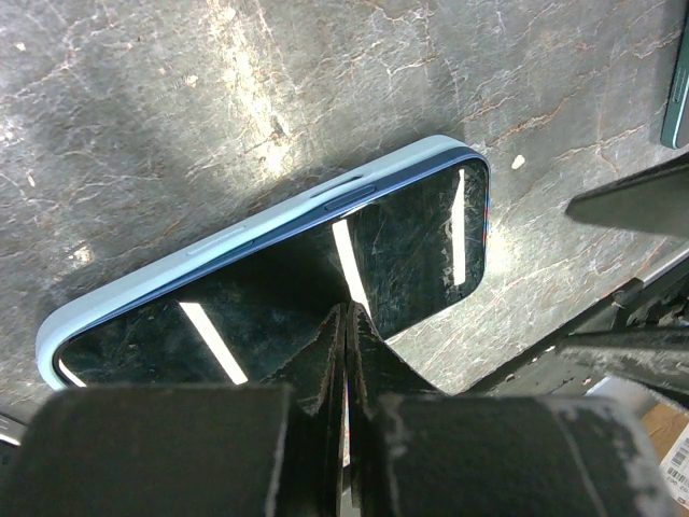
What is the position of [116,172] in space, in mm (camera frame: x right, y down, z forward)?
(-59, -22, 106)

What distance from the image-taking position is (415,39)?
0.13m

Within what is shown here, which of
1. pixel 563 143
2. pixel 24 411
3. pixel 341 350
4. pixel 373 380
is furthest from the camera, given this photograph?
pixel 563 143

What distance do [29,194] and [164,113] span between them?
37 mm

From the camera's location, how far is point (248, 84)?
11.1cm

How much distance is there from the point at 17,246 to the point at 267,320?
0.07m

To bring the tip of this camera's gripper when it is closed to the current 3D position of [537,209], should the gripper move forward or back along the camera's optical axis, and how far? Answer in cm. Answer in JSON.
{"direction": "forward", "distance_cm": 5.8}

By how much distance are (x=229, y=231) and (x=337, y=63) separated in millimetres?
58

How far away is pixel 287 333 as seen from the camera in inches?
5.69

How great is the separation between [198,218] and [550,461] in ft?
0.37

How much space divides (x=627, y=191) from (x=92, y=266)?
19.1 cm

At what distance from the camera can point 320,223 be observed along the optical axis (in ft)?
0.41

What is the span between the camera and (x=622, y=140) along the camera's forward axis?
0.21m

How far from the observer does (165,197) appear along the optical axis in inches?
4.55

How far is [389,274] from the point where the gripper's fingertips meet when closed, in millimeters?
21

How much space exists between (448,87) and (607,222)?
97 millimetres

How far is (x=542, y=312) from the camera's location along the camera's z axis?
0.880 feet

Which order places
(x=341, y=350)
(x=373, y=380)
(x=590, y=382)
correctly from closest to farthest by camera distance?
(x=373, y=380) < (x=341, y=350) < (x=590, y=382)

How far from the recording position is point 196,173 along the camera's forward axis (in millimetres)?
117

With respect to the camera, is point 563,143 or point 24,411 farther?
point 563,143

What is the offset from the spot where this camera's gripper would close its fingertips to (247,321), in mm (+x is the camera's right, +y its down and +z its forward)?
(-31, 1, -16)

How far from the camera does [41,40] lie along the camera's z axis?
8.7 cm

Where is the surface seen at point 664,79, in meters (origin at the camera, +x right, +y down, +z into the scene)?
(0.154, -0.089, 0.205)

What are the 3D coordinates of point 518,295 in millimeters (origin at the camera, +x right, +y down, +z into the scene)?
(96, 20, 241)

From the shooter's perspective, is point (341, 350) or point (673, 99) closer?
point (341, 350)

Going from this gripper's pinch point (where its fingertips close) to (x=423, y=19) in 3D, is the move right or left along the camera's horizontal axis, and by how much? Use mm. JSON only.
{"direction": "right", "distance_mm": 24}
